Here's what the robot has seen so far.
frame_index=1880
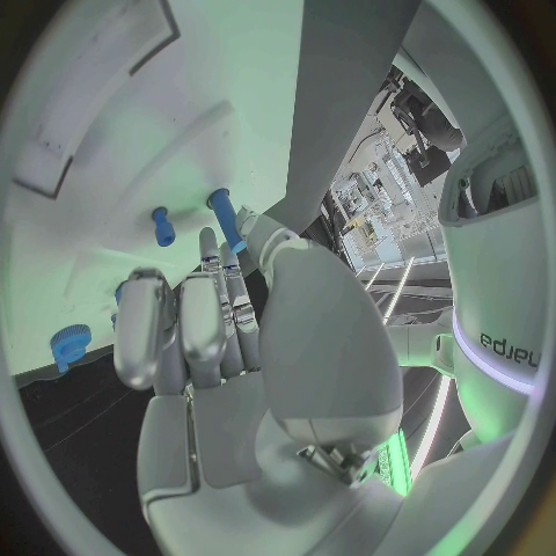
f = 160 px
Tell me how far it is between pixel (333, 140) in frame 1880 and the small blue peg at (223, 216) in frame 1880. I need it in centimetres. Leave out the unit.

16.6

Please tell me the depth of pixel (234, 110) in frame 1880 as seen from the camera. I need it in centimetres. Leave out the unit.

7.1

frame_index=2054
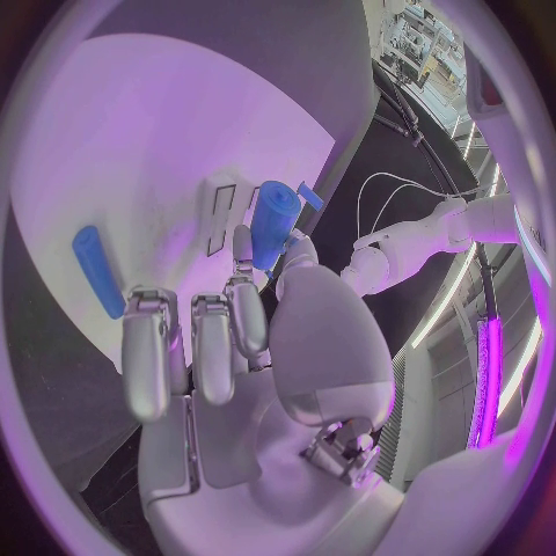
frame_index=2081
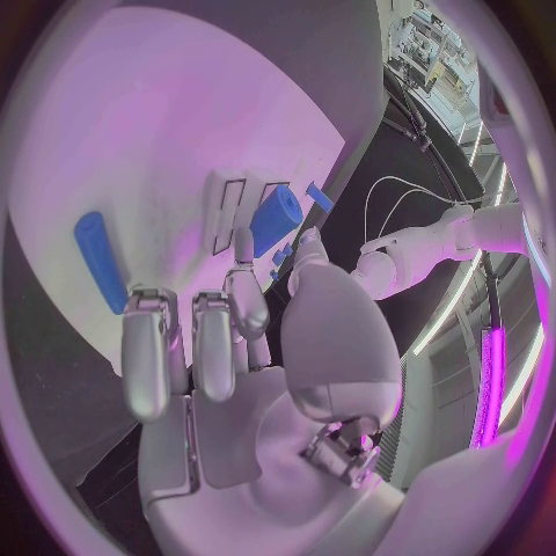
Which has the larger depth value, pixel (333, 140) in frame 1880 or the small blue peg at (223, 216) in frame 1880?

pixel (333, 140) in frame 1880

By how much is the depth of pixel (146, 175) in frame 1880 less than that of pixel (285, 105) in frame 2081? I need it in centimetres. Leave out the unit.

2.6

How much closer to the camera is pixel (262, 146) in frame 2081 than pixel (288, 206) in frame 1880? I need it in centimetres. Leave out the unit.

17.3

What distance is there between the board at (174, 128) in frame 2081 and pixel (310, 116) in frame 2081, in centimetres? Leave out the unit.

12.4

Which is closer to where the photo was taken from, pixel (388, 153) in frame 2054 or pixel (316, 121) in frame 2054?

pixel (316, 121) in frame 2054

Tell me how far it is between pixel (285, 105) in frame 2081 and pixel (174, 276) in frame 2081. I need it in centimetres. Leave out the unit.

13.7

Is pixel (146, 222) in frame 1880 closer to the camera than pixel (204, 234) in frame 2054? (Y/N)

Y

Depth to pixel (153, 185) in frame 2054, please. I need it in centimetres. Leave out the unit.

6.6

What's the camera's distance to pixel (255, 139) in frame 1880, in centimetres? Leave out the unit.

10.0

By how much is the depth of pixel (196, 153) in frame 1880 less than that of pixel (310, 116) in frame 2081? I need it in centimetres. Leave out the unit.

3.9

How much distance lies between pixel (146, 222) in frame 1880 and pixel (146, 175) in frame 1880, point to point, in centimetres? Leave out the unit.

3.5

